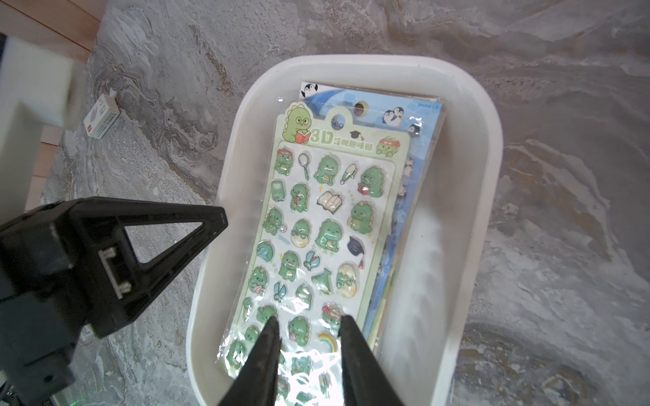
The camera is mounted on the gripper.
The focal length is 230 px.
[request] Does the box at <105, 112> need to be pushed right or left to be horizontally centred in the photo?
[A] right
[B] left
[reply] A
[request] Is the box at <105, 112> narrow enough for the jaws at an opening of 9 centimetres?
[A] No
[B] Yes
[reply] B
